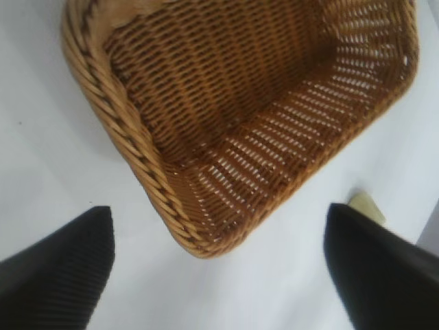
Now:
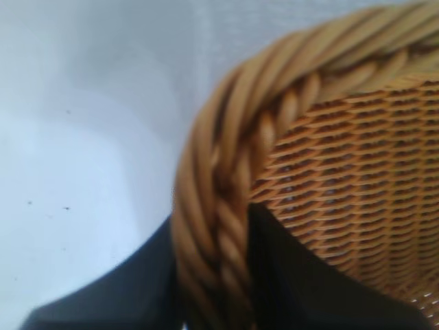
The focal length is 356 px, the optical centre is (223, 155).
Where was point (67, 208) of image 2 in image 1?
[19, 123]
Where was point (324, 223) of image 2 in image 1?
[186, 91]
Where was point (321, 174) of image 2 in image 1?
[172, 60]
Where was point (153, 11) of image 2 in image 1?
out of view
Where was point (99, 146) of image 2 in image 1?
[24, 78]
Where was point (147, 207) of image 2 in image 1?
[70, 110]
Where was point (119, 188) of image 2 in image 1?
[47, 102]
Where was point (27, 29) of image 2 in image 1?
out of view
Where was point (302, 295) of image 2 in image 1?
on the gripper
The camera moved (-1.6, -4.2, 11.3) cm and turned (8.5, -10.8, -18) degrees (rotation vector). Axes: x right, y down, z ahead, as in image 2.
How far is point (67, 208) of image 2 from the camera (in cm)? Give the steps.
In image 1: (19, 123)
Lens distortion: small
Corrected for the turn = (19, 123) rotated by (-8.5, 10.8, 18) degrees = (111, 130)
Disparity in y = 130 - 208 = -78 px
Pixels from centre = 130 - 155 = -25 px
Depth = (focal length × move down - pixels from centre × move ahead) / disparity = (356 × (-4.2) - (-25) × 11.3) / (-78) = (-1495.2 - (-282.5)) / (-78) = -1212.7 / (-78) = 15.5 cm
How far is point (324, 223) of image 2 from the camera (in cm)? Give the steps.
In image 1: (186, 91)
Lens distortion: small
Corrected for the turn = (186, 91) rotated by (-8.5, 10.8, 18) degrees = (266, 146)
Disparity in y = 146 - 223 = -77 px
Pixels from centre = 146 - 155 = -9 px
Depth = (focal length × move down - pixels from centre × move ahead) / disparity = (356 × (-4.2) - (-9) × 11.3) / (-77) = (-1495.2 - (-101.7)) / (-77) = -1393.5 / (-77) = 18.1 cm
